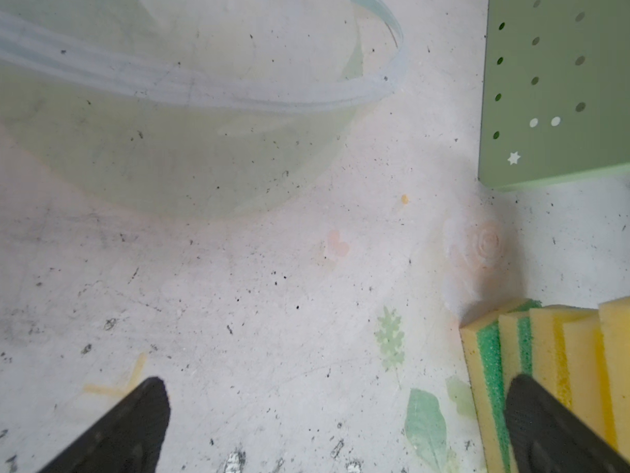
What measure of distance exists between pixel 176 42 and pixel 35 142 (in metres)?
0.075

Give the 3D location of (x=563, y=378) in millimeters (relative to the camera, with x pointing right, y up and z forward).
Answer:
(142, -75, 197)

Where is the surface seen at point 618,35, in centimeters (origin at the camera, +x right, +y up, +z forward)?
(17.9, 11.0, 18.3)

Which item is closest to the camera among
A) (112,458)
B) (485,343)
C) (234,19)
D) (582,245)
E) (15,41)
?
(112,458)

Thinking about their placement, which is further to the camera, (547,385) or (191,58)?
(547,385)

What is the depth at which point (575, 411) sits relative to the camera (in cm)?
19.0

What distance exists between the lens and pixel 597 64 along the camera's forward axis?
0.191 metres

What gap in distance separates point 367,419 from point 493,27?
11.64 inches

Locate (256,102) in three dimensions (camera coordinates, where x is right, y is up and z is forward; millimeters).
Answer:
(-32, 70, 190)

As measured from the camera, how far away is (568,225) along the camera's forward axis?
312 millimetres

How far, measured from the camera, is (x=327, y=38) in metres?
0.210

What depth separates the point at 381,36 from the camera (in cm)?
22.8

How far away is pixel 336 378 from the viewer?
0.205 meters

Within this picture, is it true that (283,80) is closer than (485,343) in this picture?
Yes

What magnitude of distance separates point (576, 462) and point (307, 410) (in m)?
0.144

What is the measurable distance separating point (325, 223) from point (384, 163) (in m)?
0.058

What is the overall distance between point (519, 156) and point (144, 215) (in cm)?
23.7

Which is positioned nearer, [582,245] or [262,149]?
[262,149]

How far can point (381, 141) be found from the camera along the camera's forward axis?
0.225 m

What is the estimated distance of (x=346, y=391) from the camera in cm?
20.8

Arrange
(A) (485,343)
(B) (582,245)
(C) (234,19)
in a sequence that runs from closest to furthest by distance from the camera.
(C) (234,19)
(A) (485,343)
(B) (582,245)

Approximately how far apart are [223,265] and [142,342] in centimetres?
4.5

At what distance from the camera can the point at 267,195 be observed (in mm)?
192
